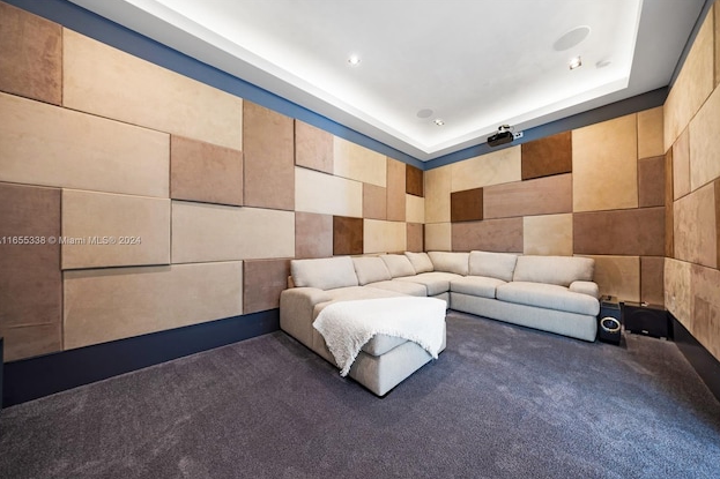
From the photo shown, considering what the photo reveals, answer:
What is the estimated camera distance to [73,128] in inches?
74.4

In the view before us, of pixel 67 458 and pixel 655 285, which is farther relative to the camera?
pixel 655 285

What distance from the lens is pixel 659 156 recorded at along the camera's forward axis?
2887mm

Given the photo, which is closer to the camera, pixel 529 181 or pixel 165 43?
pixel 165 43

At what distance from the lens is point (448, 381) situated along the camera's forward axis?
1.91m

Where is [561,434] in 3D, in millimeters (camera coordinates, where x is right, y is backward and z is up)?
(1147, -1376, -1112)

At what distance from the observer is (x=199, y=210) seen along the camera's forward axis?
244 centimetres

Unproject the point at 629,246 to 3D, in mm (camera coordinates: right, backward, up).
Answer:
(3411, -3063, -90)

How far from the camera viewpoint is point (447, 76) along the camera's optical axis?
305 cm

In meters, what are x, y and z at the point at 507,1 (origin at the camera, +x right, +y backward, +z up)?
(1.24, -2.05, 1.99)

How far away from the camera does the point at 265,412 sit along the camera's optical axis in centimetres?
159

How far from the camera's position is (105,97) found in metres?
2.02

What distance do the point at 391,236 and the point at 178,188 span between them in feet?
10.7

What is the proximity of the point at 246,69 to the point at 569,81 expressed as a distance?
12.8 feet

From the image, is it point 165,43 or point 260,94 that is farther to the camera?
point 260,94

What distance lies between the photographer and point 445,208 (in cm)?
500

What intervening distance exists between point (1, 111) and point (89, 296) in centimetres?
135

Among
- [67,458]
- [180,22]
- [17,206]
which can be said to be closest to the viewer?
[67,458]

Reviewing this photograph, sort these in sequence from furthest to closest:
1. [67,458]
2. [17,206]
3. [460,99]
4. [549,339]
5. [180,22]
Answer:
[460,99], [549,339], [180,22], [17,206], [67,458]

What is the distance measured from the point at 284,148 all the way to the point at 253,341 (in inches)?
90.5

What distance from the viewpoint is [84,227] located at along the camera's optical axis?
1920 mm

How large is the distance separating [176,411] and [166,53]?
2.99 meters

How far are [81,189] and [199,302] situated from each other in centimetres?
125
